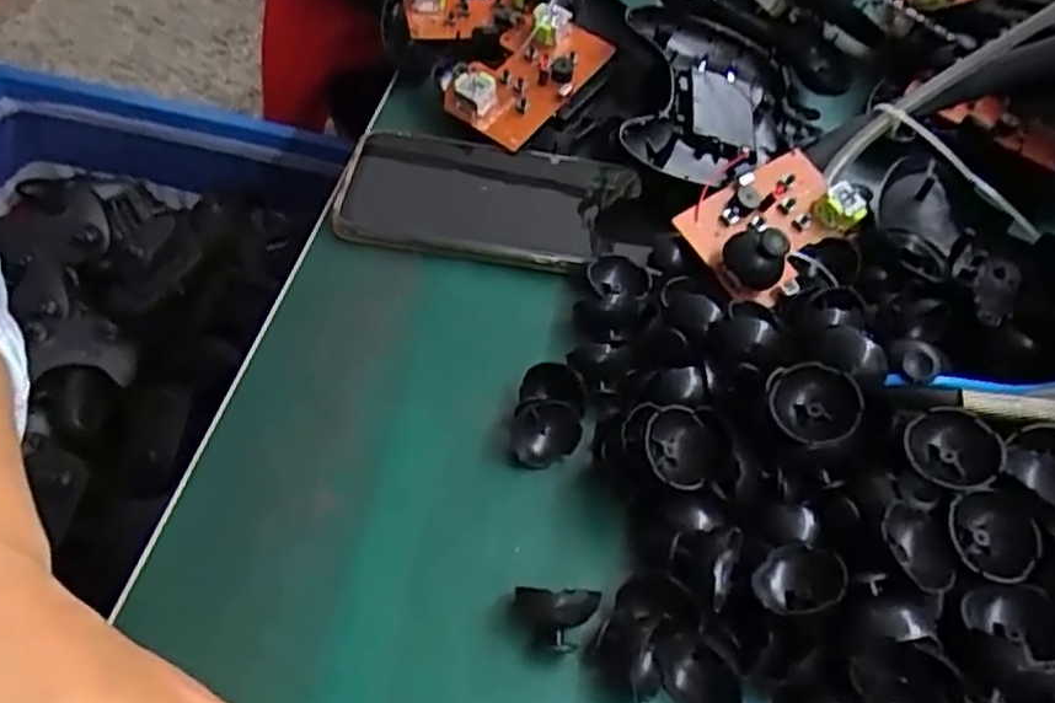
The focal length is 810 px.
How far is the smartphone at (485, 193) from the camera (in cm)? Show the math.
Opposite edges: (352, 156), (635, 197)
True size across the view ≈ 14.1 cm
Apparent size = √((635 - 352)² + (197 - 156)²) = 286 px
Distance = focal length · true size / apparent size = 810 · 14.1 / 286 = 39.9 cm
